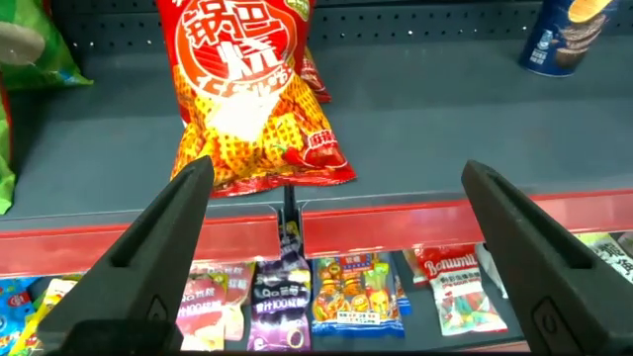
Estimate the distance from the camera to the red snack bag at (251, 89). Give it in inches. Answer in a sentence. That's 8.9in.
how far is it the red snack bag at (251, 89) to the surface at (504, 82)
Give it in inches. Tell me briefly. Around 12.6in.
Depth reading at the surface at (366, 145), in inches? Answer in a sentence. It's about 12.0in away.
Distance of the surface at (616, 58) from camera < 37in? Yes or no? Yes
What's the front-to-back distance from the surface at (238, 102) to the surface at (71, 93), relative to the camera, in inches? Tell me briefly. Roughly 5.9in farther from the camera.
